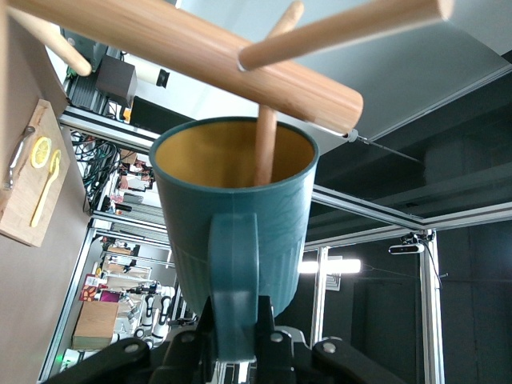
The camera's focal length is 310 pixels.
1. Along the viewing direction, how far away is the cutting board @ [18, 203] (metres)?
0.544
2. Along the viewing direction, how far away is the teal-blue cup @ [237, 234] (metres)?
0.113
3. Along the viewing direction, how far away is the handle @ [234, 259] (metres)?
0.108
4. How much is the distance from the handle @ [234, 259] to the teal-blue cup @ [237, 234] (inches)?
0.4
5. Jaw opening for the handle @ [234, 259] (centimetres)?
1.7
